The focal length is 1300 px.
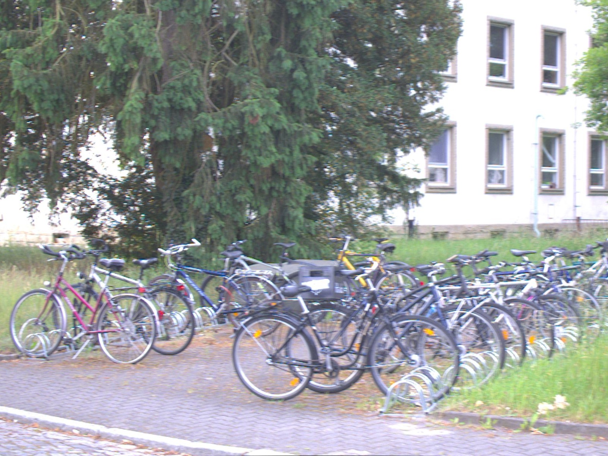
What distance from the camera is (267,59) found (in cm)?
2069

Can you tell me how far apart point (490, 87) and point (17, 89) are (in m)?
25.4

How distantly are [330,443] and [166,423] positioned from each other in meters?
1.48

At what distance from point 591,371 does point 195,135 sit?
9.61 m

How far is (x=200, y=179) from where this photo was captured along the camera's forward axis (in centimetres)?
2009

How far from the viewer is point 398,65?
23.7 meters

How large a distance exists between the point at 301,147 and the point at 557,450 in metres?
11.1

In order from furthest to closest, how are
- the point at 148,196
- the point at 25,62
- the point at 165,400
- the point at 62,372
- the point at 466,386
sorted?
1. the point at 148,196
2. the point at 25,62
3. the point at 62,372
4. the point at 165,400
5. the point at 466,386

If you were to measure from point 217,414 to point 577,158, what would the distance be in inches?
1446

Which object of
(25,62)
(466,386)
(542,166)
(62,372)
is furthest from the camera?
(542,166)

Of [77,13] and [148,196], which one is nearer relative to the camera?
[77,13]

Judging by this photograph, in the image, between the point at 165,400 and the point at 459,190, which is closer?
the point at 165,400

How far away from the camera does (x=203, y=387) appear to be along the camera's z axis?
450 inches

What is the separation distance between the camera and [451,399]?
9608 millimetres

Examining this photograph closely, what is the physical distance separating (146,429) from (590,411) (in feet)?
10.5

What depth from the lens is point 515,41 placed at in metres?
43.3

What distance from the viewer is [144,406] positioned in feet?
34.8

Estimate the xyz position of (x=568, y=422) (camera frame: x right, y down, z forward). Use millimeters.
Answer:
(1840, 1343, 9042)

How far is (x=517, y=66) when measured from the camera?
43100mm

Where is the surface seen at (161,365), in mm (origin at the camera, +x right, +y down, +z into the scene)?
(-1416, 1358, 12939)

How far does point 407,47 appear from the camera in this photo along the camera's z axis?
75.6ft

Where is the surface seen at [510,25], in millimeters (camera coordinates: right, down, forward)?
(6789, -6630, 42731)

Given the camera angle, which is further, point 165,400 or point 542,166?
point 542,166
